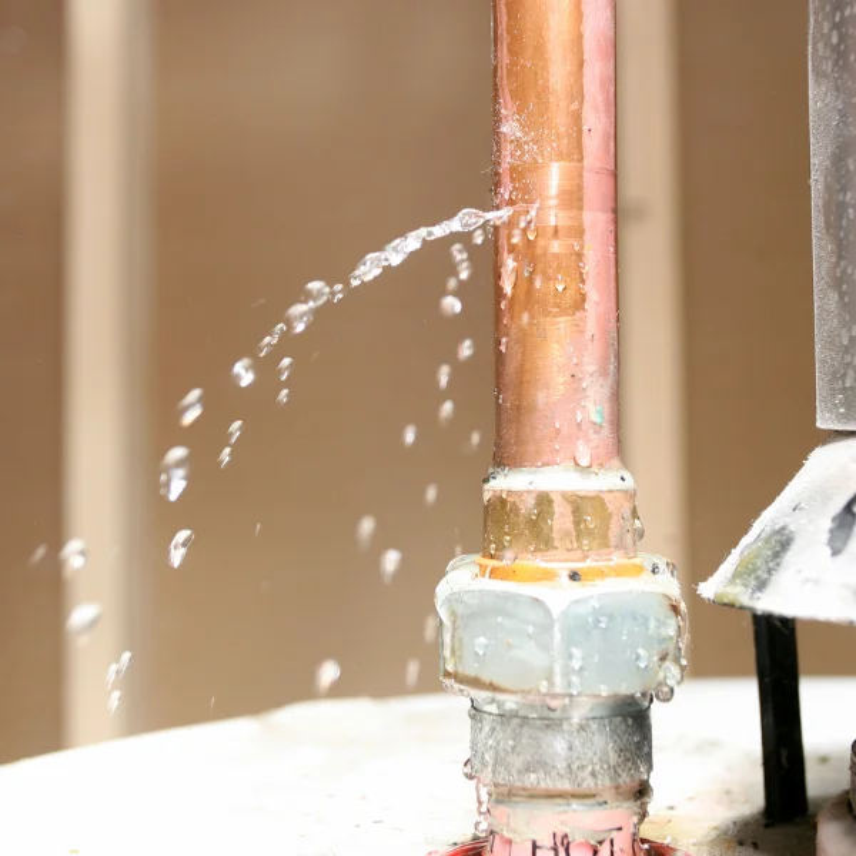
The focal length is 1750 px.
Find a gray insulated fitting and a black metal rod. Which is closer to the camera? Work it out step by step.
Gray insulated fitting: at (561, 751), depth ≈ 31.2 cm
Black metal rod: at (779, 718), depth ≈ 36.6 cm
Comparison: 31.2 < 36.6
Closer to the camera: gray insulated fitting
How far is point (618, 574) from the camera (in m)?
0.314
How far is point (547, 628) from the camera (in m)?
0.308
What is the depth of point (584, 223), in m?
0.319
